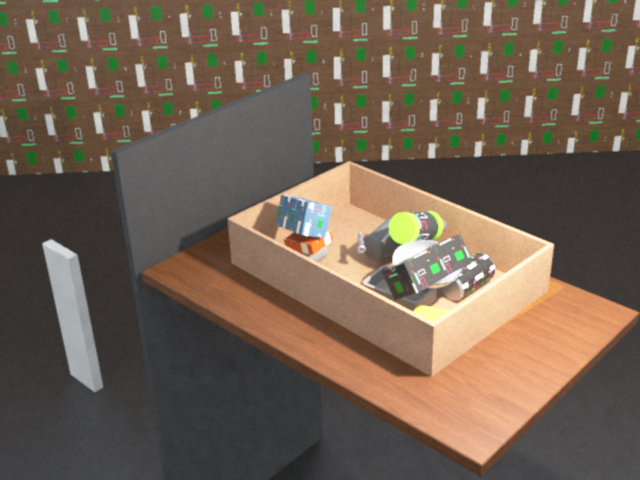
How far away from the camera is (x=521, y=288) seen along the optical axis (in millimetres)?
1873

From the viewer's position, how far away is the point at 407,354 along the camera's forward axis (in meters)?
1.76

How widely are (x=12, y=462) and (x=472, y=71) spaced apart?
282.9 centimetres

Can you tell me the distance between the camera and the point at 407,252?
194.7 centimetres

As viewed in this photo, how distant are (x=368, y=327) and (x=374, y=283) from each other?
0.19 metres

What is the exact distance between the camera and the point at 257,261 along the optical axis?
6.632ft

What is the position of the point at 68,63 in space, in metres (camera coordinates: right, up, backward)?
(-1.227, 0.861, -4.388)

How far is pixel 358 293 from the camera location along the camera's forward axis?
1798 millimetres

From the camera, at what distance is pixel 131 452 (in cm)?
291.4

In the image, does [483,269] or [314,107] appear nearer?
[483,269]

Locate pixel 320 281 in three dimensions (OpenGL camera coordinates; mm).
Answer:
(1, -87, -1876)

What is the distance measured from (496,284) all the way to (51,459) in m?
1.76

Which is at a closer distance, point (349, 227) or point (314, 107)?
point (349, 227)

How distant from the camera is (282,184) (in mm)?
2373

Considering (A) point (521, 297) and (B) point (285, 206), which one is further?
(B) point (285, 206)

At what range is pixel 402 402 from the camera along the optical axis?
5.487ft

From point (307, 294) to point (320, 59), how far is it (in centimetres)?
268.7
